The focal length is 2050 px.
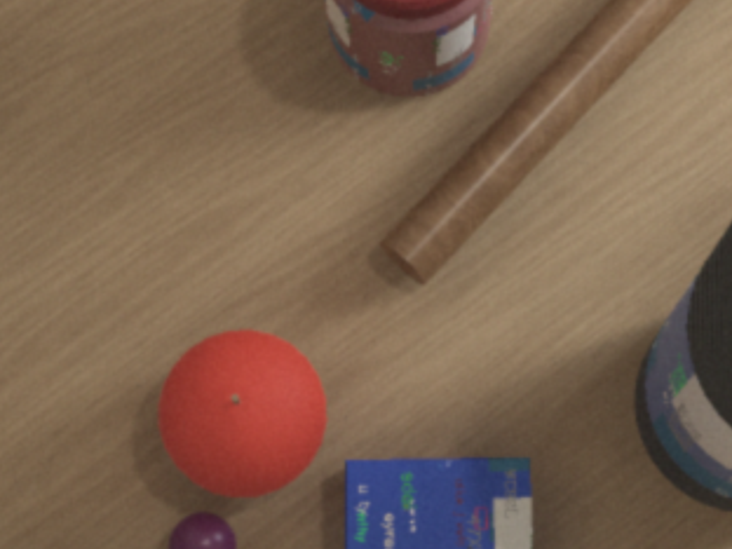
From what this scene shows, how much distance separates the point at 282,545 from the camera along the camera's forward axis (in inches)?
31.68

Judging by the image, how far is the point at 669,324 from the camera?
2.363 ft

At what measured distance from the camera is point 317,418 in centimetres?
77.3

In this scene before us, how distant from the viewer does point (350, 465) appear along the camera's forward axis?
30.85 inches

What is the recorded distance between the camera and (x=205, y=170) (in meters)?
0.837

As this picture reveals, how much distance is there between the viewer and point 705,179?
83.3 centimetres
